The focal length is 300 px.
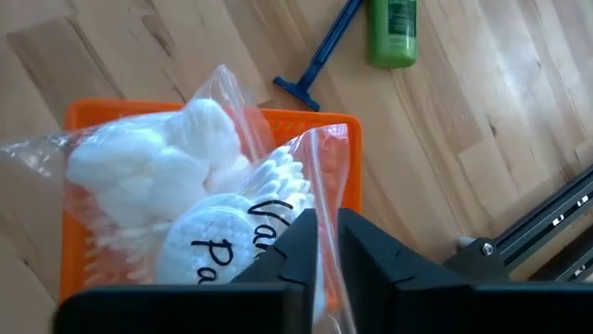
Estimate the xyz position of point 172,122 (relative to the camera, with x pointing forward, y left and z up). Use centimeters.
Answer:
(12.7, 5.5, 1.9)

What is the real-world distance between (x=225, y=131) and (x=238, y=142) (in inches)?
0.53

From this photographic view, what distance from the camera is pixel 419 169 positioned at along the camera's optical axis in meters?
0.256

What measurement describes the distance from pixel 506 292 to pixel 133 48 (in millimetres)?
233

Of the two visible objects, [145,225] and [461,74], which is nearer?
[145,225]

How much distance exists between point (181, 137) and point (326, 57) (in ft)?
0.468

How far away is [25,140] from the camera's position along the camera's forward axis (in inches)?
6.96

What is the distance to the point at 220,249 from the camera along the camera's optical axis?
10.8cm

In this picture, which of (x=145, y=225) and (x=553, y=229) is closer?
(x=145, y=225)

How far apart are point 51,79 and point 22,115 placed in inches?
1.08

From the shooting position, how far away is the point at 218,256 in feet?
0.351

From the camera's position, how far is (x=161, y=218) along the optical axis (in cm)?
12.4

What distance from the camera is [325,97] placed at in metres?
0.235

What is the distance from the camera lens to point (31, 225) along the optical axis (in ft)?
0.595

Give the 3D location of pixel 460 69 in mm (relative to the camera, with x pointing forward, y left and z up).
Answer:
(271, -143, 89)

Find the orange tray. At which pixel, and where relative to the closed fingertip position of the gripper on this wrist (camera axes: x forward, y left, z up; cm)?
(282,122), offset (5.1, 2.1, 4.2)

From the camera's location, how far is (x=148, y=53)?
201mm

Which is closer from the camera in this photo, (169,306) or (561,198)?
(169,306)

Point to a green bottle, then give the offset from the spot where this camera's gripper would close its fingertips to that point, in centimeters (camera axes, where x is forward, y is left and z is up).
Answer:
[392,30], offset (11.4, -5.6, 12.0)
